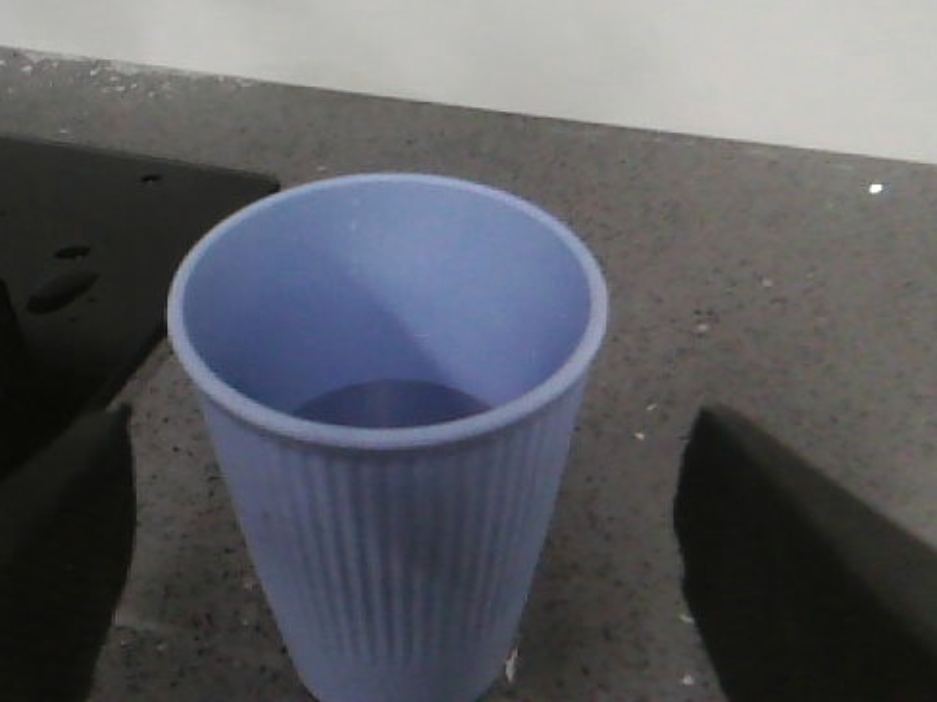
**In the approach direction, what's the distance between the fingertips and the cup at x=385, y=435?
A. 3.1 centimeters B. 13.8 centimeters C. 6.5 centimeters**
A

